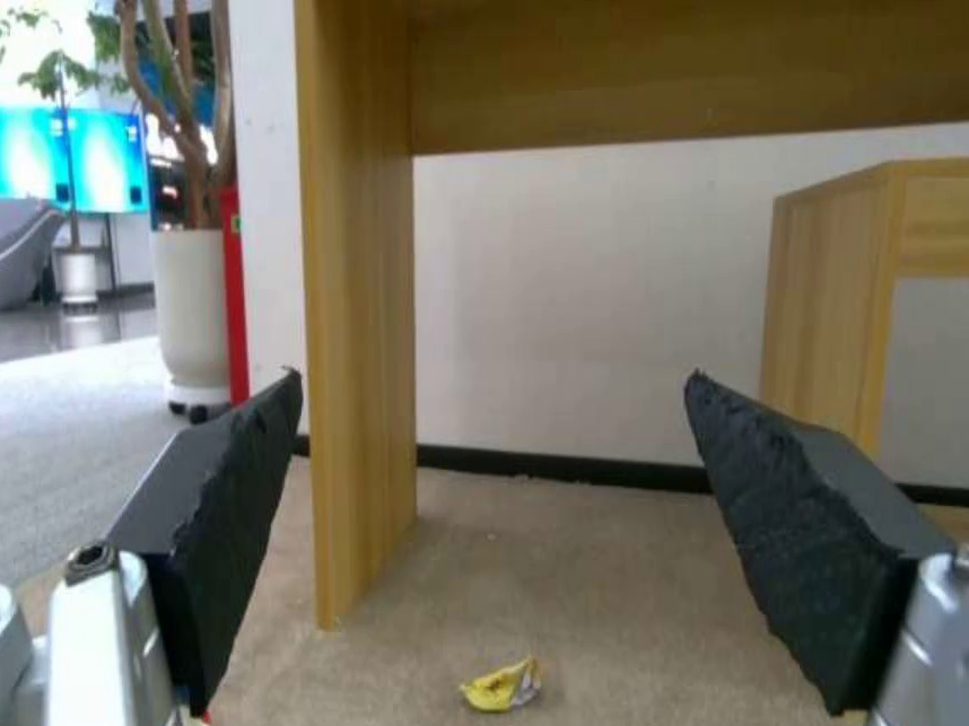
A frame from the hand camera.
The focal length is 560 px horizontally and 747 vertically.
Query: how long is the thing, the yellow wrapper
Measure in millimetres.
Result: 102 millimeters
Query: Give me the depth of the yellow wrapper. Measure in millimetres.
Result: 732 millimeters
